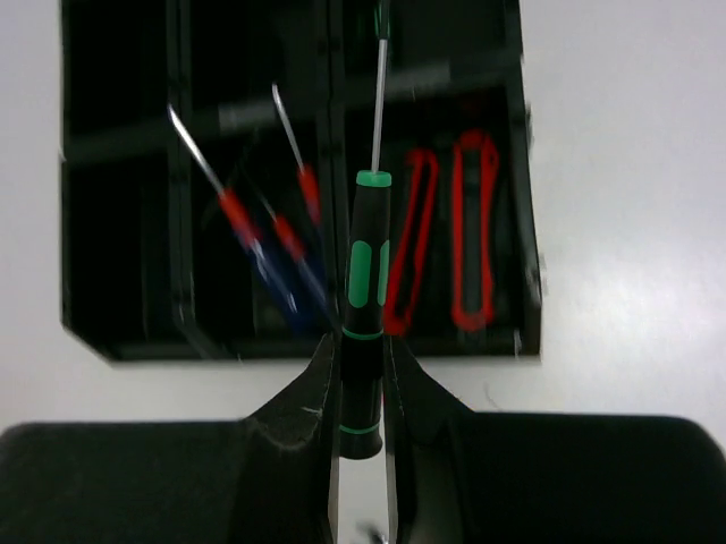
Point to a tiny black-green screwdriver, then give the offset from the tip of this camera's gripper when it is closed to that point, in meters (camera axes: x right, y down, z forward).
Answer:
[365, 273], offset (0.001, -0.024, -0.019)

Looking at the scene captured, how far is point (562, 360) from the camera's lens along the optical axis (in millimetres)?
310

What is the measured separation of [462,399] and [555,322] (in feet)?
0.286

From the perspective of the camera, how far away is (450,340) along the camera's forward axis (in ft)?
0.957

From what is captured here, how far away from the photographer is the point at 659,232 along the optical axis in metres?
0.296

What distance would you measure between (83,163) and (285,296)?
19.7 centimetres

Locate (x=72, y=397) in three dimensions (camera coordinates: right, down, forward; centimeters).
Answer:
(-29.9, 12.3, 44.5)

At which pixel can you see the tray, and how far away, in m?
(126, 261), 0.404 m

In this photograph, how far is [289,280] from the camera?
347 mm

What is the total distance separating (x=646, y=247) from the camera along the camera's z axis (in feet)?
0.977

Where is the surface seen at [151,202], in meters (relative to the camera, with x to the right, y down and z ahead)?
(-0.205, -0.069, 0.419)

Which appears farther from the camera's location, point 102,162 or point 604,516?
point 102,162

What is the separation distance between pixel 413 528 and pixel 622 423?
0.044 m

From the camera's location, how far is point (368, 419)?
0.449 feet

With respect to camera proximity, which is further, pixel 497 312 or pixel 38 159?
pixel 38 159

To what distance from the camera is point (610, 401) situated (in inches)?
11.80

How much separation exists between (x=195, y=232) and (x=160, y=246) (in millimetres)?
119

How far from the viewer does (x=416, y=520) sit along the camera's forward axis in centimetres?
6.3

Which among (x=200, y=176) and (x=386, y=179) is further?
(x=200, y=176)
